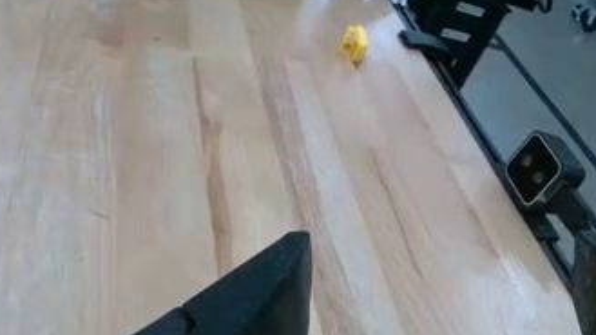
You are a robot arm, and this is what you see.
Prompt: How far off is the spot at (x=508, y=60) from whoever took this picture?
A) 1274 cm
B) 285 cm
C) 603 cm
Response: B) 285 cm

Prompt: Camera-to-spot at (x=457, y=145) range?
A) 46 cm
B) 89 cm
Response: A) 46 cm

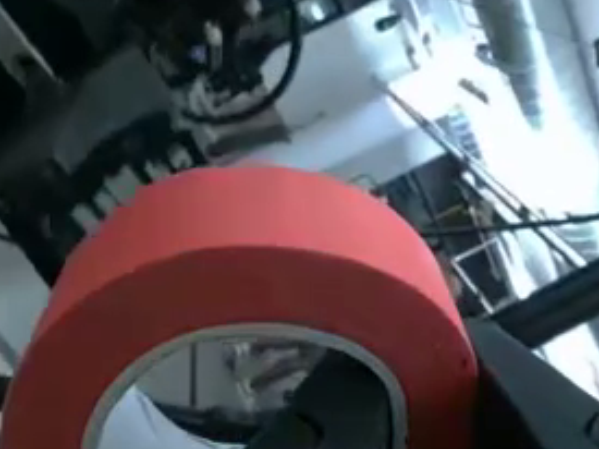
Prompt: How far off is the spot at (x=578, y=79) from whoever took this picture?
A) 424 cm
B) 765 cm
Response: A) 424 cm

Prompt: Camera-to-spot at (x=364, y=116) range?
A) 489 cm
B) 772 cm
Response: A) 489 cm

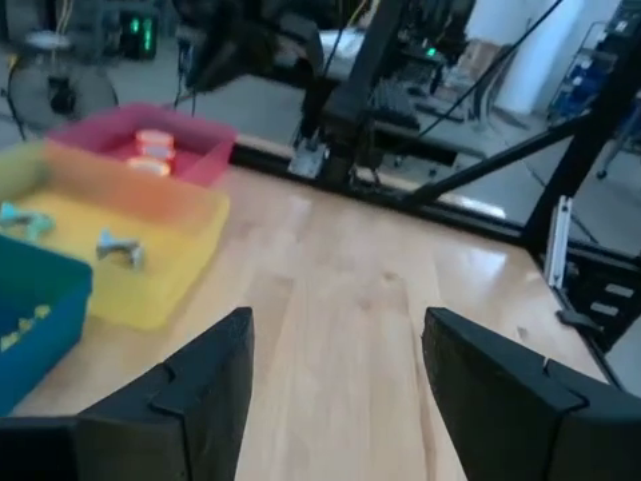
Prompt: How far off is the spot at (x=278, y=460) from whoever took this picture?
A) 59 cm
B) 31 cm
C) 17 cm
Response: B) 31 cm

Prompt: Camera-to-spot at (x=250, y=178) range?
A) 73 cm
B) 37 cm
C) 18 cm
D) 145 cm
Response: A) 73 cm

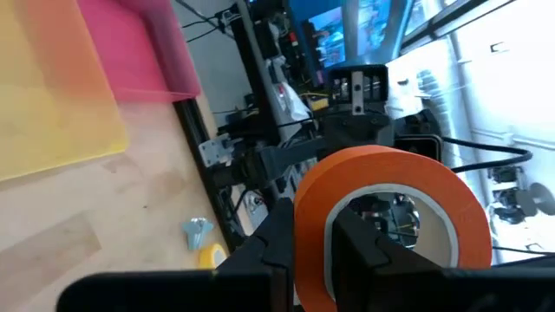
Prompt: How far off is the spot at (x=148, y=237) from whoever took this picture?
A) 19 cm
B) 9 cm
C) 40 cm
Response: C) 40 cm

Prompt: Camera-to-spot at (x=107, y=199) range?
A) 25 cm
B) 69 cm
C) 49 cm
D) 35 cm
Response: D) 35 cm

